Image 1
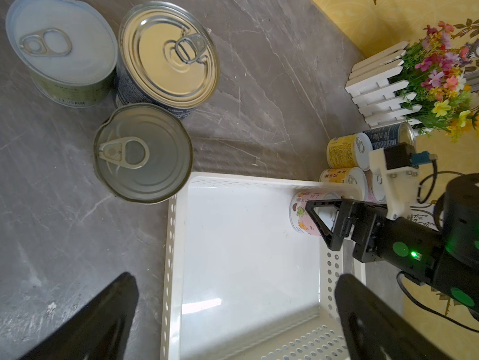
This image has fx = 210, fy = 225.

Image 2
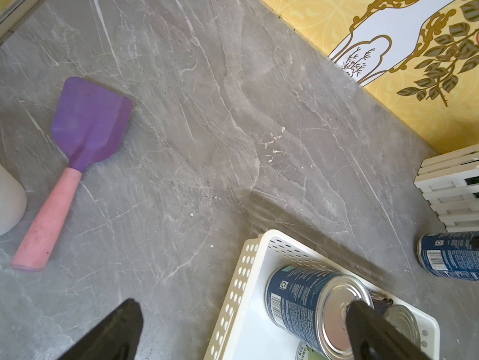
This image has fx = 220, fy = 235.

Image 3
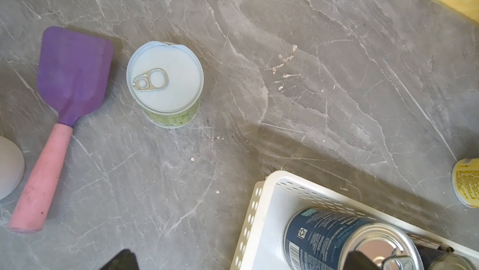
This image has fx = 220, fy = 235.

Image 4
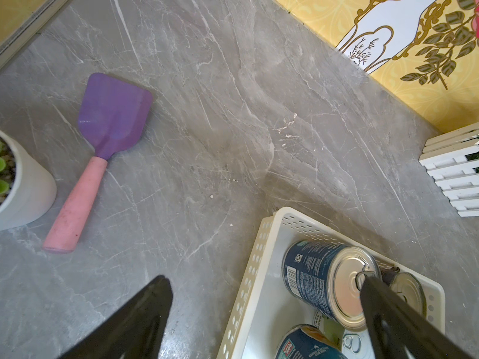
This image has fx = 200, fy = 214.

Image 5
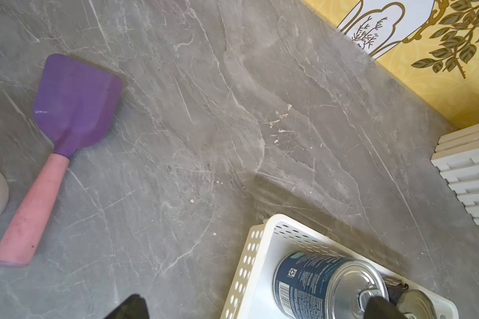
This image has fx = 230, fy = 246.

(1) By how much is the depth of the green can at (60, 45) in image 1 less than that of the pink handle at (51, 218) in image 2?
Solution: 4.3 centimetres
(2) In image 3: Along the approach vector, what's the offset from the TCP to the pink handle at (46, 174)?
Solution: 11.7 centimetres
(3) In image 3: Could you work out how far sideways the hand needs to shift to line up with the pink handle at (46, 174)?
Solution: 19.1 centimetres to the left
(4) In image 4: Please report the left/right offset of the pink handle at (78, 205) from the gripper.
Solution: 20.1 centimetres to the left
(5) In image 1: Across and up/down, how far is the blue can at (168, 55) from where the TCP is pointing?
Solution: 5.5 centimetres to the left; 8.6 centimetres up
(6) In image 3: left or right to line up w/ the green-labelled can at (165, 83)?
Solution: left
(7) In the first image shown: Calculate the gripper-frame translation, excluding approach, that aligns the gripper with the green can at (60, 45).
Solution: 14.6 centimetres to the left; 9.3 centimetres up
